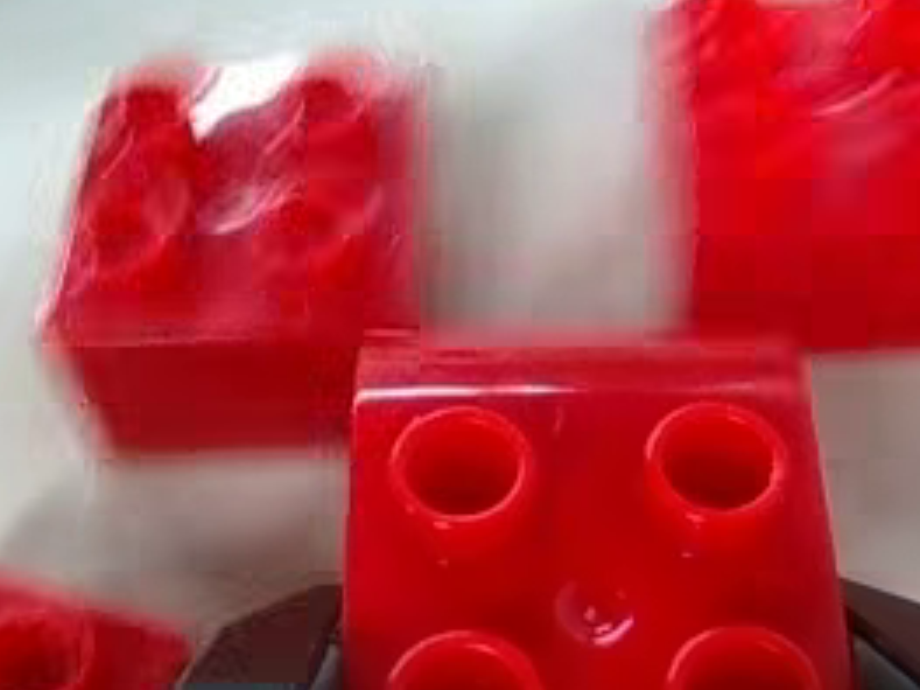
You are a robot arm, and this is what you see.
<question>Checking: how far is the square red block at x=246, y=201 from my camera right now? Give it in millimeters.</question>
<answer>about 134 mm</answer>
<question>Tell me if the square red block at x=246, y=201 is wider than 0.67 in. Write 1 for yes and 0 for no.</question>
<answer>1</answer>
